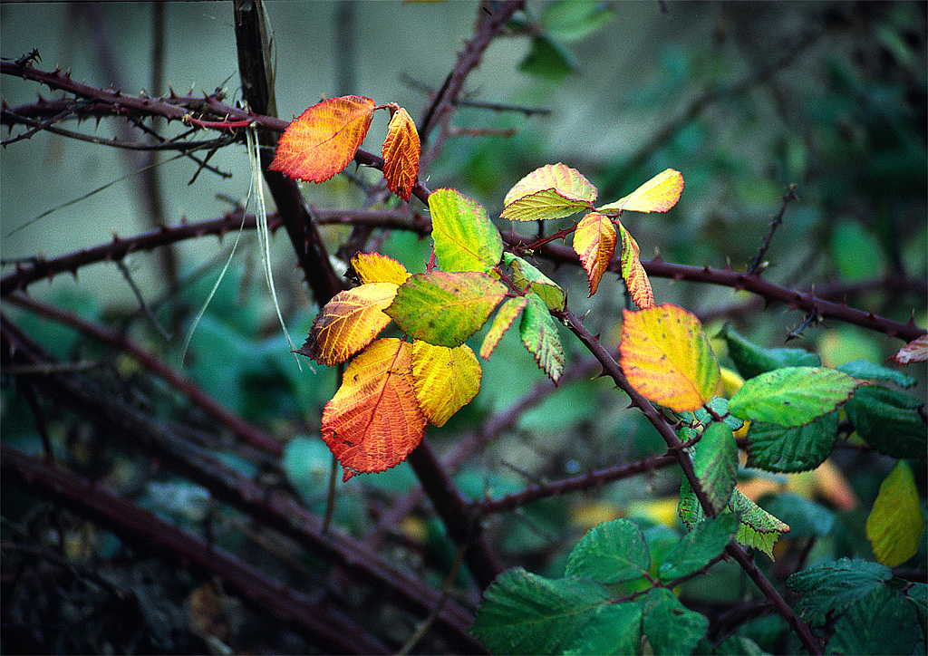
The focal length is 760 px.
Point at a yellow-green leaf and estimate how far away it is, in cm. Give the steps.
Pixel: (668, 357)
Edge pixels: (627, 310), (702, 403)
Size in pixels = √((702 - 627)² + (403 - 310)²) = 119 px
Actual size ≈ 4.4 cm
Depth = focal length × actual size / size in pixels = 760 × 4.4 / 119 = 28.1 cm
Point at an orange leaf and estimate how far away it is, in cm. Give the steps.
Pixel: (375, 410)
Edge pixels: (347, 478), (391, 338)
Size in pixels = √((391 - 347)² + (478 - 338)²) = 147 px
Actual size ≈ 5.5 cm
Depth = focal length × actual size / size in pixels = 760 × 5.5 / 147 = 28.4 cm
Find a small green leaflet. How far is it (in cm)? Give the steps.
Pixel: (791, 395)
Edge pixels: (729, 406), (860, 383)
Size in pixels = √((860 - 729)² + (406 - 383)²) = 133 px
Actual size ≈ 4.9 cm
Depth = focal length × actual size / size in pixels = 760 × 4.9 / 133 = 28.0 cm
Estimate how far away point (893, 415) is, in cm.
34.4
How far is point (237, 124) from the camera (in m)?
0.30
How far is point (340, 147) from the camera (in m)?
0.29
